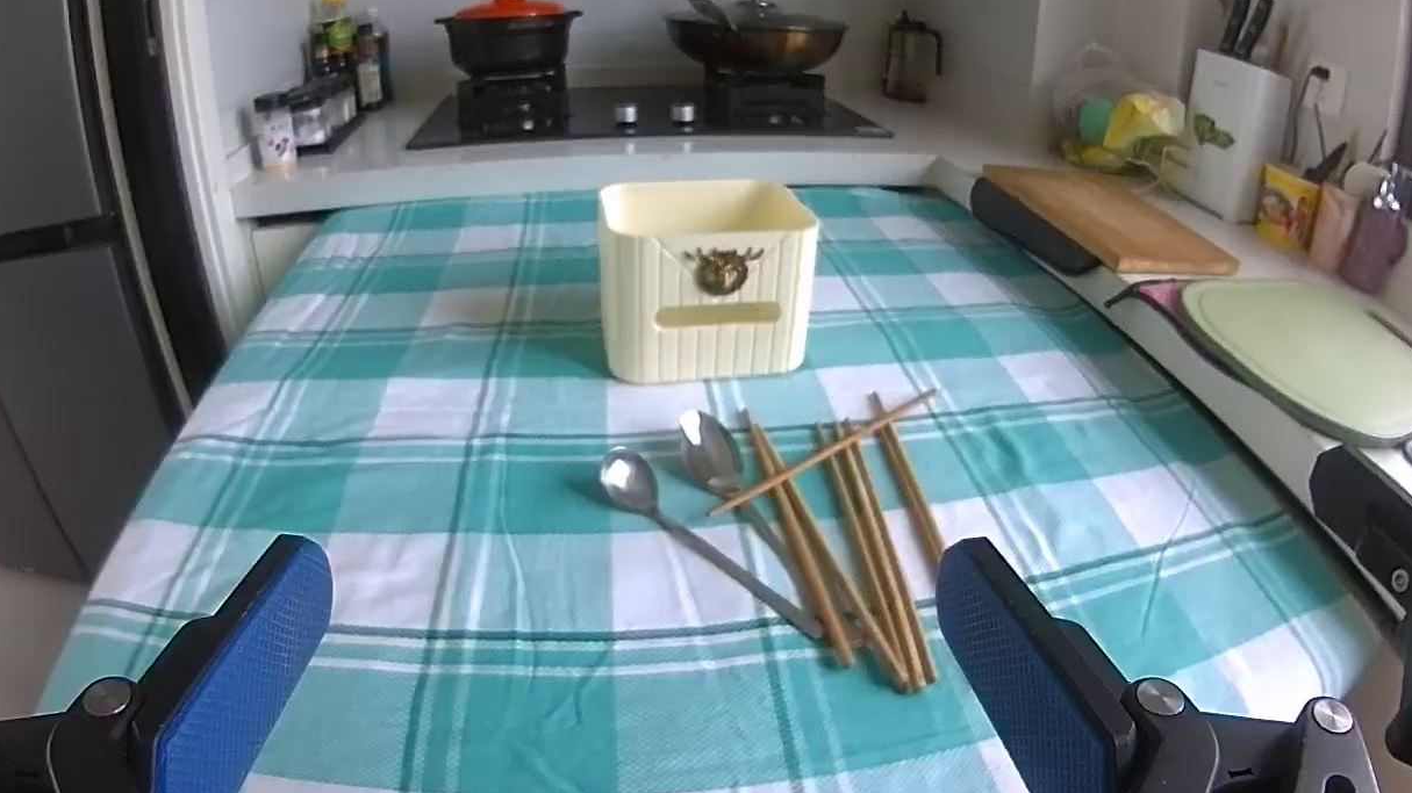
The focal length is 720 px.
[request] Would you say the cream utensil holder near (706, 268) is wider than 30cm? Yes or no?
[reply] No
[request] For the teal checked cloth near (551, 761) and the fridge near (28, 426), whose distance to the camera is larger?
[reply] The fridge
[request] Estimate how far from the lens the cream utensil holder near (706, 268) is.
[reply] 51.9cm
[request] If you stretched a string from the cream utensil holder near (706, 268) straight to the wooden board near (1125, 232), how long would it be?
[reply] 53.1cm
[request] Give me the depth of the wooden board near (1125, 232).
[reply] 66.9cm
